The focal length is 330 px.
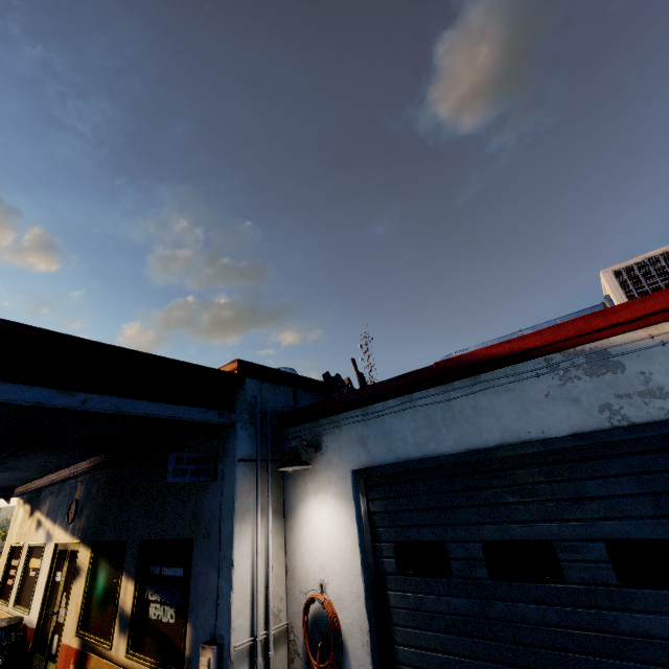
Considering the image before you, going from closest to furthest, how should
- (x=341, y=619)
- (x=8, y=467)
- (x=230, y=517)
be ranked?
(x=341, y=619) → (x=230, y=517) → (x=8, y=467)

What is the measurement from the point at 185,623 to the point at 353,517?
8.98 ft

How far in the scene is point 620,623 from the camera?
276 cm

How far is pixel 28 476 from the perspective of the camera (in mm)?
9836

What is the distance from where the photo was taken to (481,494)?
3.67 m

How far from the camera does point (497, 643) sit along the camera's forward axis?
127 inches

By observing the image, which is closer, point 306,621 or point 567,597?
point 567,597

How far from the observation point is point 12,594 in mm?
9750

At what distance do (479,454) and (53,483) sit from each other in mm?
11585

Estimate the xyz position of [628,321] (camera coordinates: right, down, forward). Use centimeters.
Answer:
(271, -12, 308)

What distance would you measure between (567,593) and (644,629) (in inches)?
20.1

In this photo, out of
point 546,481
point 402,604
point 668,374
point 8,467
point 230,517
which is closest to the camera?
point 668,374

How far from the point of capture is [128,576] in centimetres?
589

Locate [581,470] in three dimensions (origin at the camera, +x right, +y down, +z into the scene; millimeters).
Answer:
(2351, 1298, 3182)

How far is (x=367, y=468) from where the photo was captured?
4586mm

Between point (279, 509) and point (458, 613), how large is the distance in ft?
8.88

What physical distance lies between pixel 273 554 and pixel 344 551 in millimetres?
1159

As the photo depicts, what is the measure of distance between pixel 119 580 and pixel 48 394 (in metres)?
4.60

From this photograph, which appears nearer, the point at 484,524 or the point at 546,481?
the point at 546,481

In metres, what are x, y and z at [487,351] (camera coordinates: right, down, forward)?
(1.74, 0.20, 3.80)

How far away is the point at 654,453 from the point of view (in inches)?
114

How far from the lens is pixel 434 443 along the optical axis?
398 centimetres
